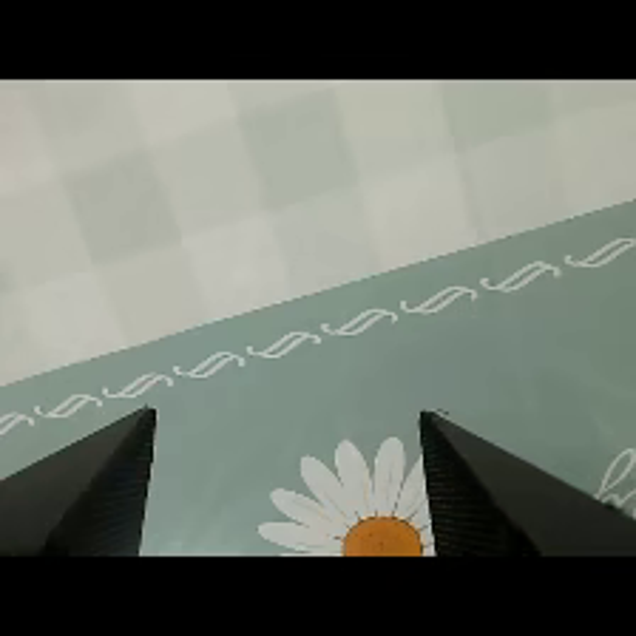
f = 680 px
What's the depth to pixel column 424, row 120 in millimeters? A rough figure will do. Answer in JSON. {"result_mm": 274}
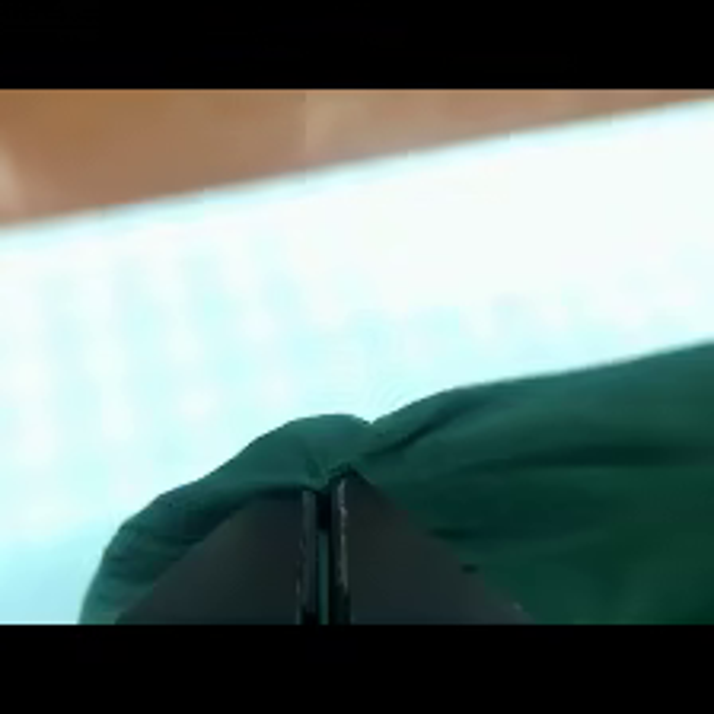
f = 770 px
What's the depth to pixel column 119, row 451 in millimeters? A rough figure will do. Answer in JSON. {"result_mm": 706}
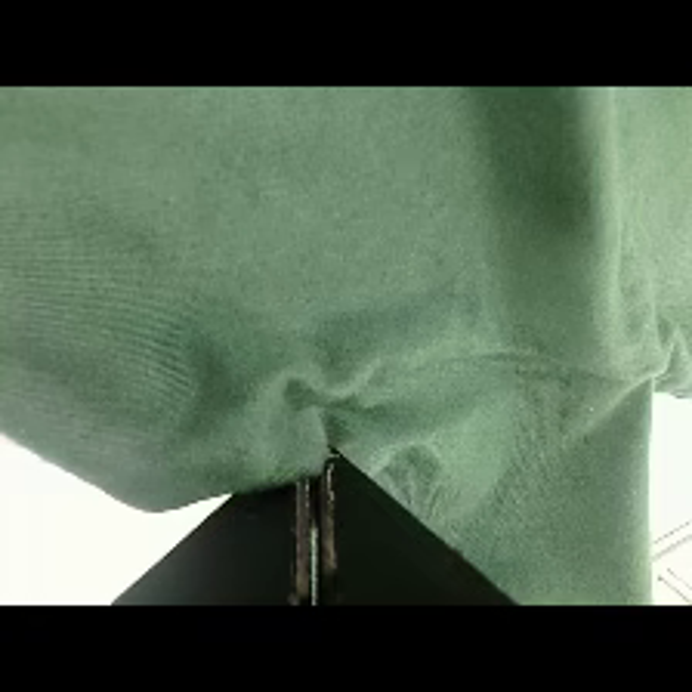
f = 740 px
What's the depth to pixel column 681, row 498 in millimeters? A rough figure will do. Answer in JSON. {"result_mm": 382}
